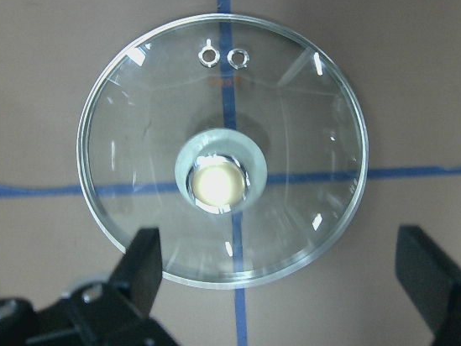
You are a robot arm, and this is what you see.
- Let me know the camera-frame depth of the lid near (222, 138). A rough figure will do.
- 0.30 m
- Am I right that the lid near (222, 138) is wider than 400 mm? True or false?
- false
